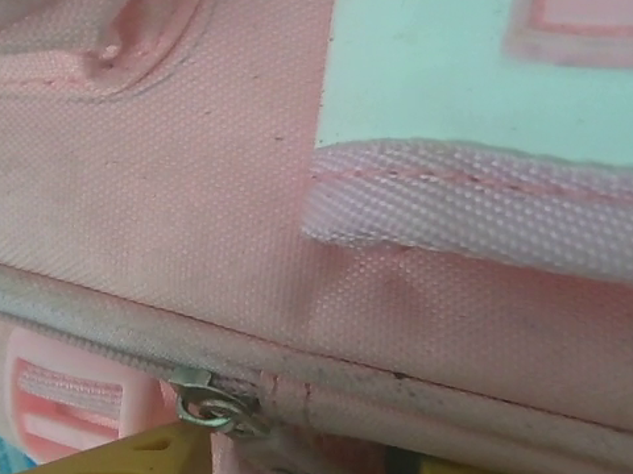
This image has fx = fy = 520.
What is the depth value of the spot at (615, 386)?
64 mm.
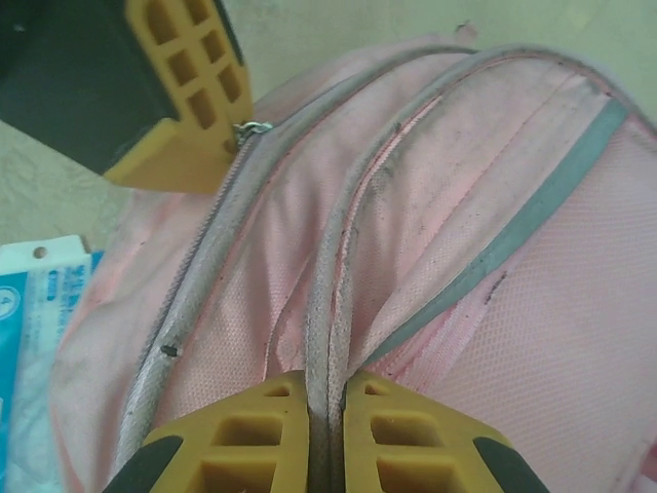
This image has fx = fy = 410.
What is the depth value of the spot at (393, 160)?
116 mm.
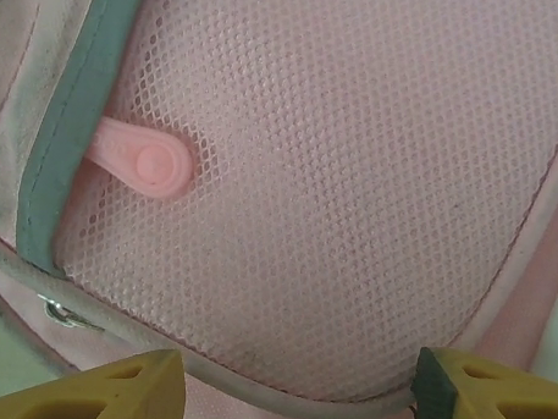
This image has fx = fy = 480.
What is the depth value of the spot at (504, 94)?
93 mm.
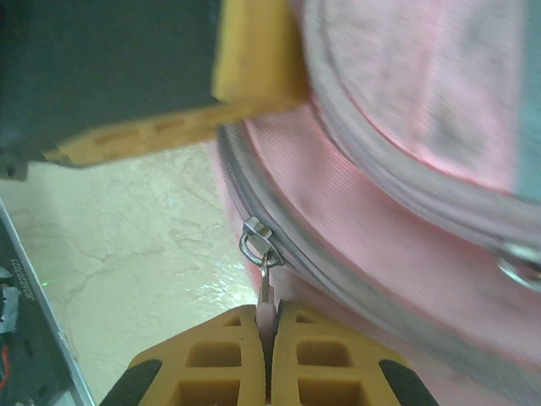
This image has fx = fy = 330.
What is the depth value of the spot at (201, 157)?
233 mm.
